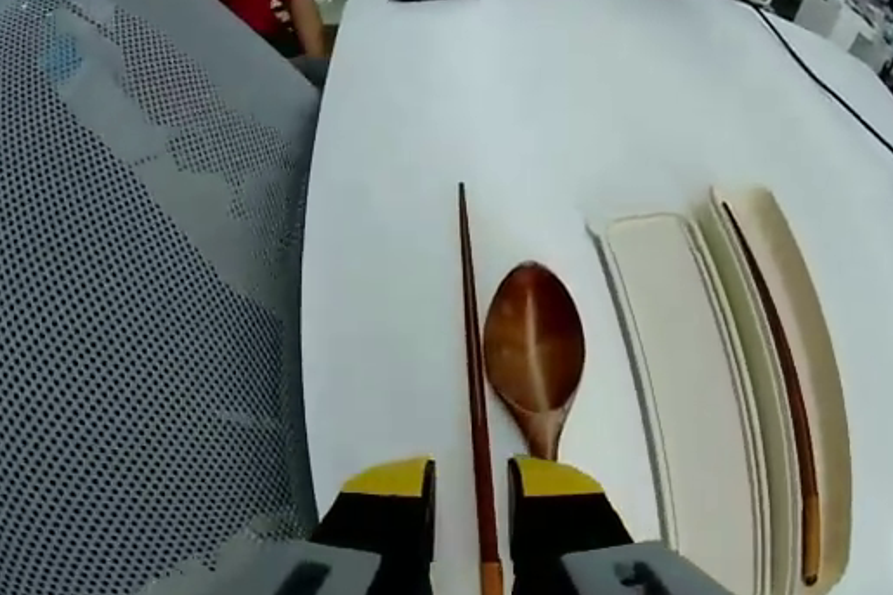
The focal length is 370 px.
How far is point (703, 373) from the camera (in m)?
0.139
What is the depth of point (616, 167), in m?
0.186
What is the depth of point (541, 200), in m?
0.180
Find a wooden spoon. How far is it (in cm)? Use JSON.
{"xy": [534, 349], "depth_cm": 13.6}
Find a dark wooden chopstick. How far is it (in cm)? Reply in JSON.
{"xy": [475, 389], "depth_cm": 14.6}
